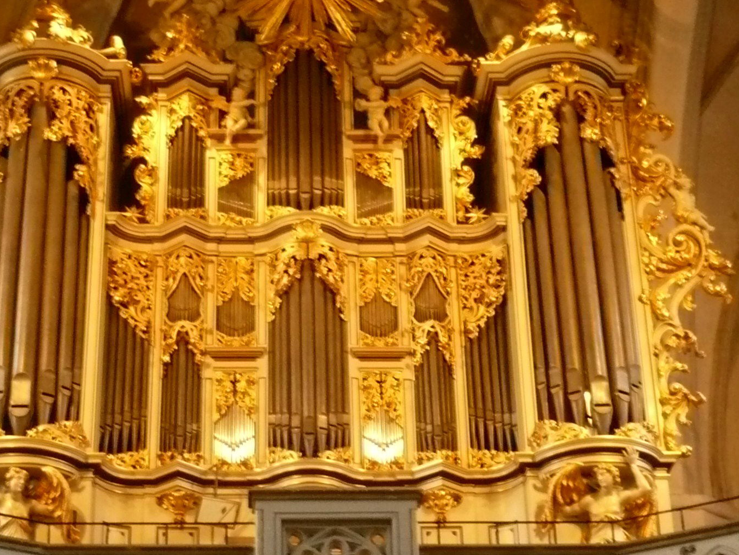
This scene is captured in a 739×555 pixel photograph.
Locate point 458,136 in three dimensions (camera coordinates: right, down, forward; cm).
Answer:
(81, -129, 1716)

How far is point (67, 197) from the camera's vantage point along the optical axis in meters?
16.3

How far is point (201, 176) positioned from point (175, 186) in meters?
0.27

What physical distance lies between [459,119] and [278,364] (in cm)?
307

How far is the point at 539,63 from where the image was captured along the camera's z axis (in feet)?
55.7

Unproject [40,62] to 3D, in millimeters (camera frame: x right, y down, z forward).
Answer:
(-2938, -1919, 16690)

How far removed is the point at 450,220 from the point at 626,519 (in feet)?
10.8

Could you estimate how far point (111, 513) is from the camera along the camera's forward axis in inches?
586

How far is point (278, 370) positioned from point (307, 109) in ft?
9.57

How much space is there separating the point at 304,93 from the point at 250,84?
0.52 meters

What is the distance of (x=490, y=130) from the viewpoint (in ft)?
57.5

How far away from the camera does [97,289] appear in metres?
15.8

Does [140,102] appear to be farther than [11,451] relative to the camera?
Yes

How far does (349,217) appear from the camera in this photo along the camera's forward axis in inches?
656

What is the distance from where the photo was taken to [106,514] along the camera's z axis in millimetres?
14867

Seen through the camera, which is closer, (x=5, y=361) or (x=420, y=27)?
(x=5, y=361)

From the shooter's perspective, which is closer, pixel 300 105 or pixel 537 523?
pixel 537 523

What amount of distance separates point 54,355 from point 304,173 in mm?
3073

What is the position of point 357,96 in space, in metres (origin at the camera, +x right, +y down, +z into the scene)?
(-0.12, -1.71, 17.73)

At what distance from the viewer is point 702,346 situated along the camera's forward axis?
18704 mm

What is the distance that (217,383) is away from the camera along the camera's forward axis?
15.7m
